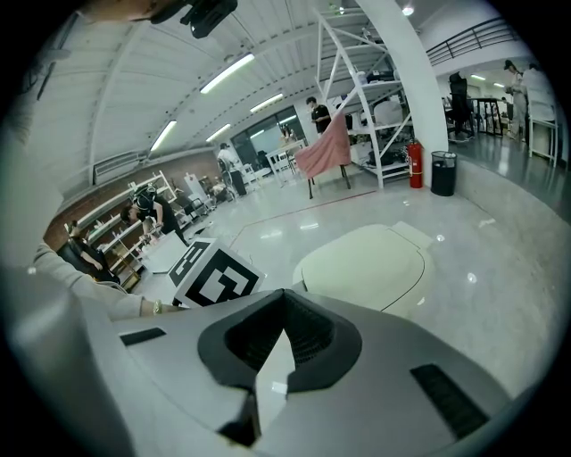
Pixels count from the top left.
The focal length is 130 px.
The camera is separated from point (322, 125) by 266.8 cm.
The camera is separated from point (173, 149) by 358.5 cm.
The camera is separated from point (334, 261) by 27.9 cm.
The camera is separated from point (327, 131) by 120.0 cm.
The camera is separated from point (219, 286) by 9.9 cm.
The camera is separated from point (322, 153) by 134.3 cm.
